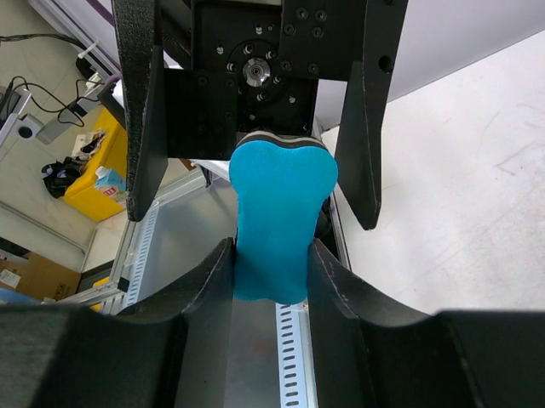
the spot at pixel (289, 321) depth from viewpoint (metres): 0.493
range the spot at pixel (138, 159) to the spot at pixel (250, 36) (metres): 0.102
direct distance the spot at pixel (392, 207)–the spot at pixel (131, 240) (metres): 0.669
